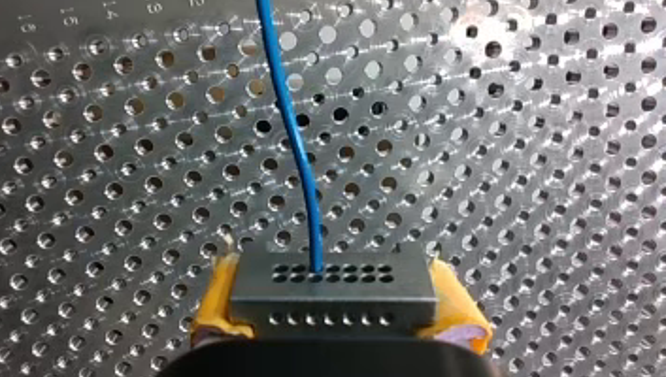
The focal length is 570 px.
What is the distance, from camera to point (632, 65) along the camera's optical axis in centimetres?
29.5

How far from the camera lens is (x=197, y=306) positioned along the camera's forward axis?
0.310 metres

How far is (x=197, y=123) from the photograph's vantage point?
0.932 feet

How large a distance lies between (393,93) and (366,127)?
0.85 inches

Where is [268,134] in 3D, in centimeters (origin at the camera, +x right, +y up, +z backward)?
(-3.3, 2.7, -28.9)

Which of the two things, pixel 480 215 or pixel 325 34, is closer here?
pixel 325 34

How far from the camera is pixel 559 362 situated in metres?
0.335

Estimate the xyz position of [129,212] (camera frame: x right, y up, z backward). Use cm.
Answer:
(-10.5, -1.2, -29.2)

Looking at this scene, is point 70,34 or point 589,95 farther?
point 589,95

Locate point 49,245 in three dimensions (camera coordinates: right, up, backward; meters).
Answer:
(-0.147, -0.030, -0.294)

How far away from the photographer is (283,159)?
29.2cm

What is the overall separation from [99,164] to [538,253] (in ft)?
0.782

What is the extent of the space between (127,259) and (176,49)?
0.368 feet

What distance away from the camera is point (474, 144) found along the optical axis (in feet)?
0.979

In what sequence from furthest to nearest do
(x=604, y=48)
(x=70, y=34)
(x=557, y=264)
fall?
(x=557, y=264) → (x=604, y=48) → (x=70, y=34)

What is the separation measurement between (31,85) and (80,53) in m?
0.029

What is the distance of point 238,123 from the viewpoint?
11.24 inches

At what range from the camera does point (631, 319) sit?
33.2 centimetres

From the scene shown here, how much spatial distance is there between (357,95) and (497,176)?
3.39 inches

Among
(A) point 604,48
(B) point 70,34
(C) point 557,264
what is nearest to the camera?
(B) point 70,34

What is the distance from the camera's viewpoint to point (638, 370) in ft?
1.118

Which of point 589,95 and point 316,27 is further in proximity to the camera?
point 589,95

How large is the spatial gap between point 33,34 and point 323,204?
0.530 ft
